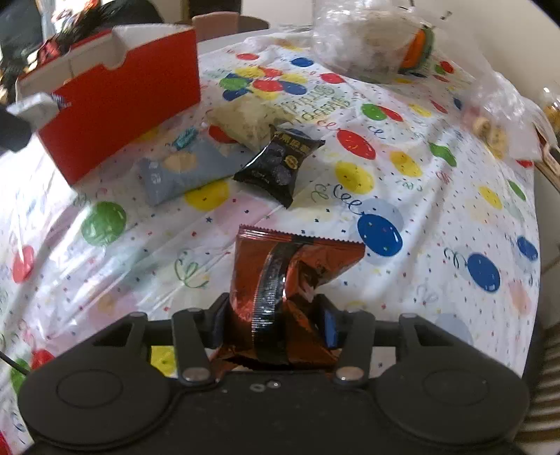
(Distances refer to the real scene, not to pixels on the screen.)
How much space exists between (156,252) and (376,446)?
0.619ft

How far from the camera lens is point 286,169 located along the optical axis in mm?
212

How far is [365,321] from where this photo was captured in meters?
0.08

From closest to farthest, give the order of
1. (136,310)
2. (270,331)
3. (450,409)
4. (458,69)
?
1. (450,409)
2. (270,331)
3. (136,310)
4. (458,69)

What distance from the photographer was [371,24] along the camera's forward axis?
0.30m

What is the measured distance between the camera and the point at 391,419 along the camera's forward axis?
3.9 cm

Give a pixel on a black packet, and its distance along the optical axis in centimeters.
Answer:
(280,163), 21.3 centimeters

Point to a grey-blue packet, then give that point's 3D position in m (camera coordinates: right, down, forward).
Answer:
[182, 172], at (-0.082, -0.059, 0.217)

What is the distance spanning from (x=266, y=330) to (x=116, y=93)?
264mm

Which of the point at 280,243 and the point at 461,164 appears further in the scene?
the point at 461,164

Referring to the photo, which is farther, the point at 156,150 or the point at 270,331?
the point at 156,150

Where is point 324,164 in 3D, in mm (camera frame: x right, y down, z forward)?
(49, -74, 251)

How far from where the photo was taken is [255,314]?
0.351 ft

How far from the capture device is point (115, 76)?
18.7cm

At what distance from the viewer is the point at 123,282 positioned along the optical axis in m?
0.17

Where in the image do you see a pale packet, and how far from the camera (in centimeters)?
(249, 121), 23.0 centimeters

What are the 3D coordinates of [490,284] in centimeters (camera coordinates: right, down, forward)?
(21.6, 4.6, 19.3)

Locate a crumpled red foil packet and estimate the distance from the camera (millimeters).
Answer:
(280, 280), 112 millimeters

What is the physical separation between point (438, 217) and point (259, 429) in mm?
263

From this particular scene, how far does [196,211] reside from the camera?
0.682 ft

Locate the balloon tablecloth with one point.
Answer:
[420, 217]

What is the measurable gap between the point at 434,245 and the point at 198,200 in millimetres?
217
